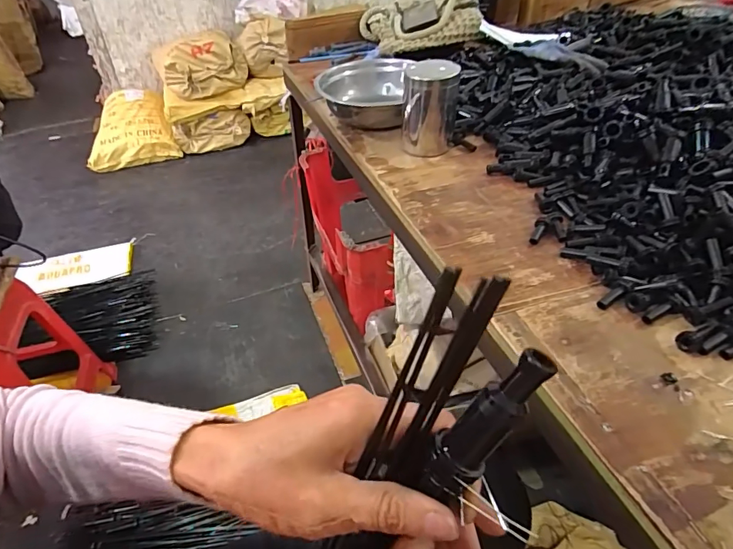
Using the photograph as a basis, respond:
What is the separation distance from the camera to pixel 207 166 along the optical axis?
6.871 ft

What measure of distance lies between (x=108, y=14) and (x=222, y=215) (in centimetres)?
129.4

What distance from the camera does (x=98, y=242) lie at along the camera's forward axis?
165.9 centimetres

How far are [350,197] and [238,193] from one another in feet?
2.88

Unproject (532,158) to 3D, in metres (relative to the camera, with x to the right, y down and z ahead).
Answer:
(0.225, -0.161, 0.658)

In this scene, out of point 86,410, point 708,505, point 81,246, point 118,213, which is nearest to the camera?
point 86,410

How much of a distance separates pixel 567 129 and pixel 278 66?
1.78 meters

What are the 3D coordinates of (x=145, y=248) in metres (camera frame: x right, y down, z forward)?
(-0.879, -0.105, 1.681)

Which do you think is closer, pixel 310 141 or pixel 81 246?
pixel 310 141

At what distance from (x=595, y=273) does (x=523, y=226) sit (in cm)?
10.1

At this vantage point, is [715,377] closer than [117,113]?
Yes

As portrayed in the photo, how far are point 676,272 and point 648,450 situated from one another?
19.8 centimetres

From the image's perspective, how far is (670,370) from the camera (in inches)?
16.45

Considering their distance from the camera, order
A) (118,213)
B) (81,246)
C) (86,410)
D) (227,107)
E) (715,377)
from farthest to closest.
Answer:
(227,107), (118,213), (81,246), (715,377), (86,410)

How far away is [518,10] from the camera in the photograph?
1.17 meters

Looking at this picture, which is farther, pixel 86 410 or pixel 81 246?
pixel 81 246

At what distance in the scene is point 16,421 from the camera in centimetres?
29.1

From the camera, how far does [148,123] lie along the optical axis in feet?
6.98

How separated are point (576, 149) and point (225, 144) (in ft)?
6.17

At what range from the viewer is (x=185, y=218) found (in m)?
1.79

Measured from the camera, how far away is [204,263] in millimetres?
1611

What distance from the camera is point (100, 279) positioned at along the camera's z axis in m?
1.51

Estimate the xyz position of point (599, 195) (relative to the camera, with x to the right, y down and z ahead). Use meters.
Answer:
(0.273, -0.095, 0.574)
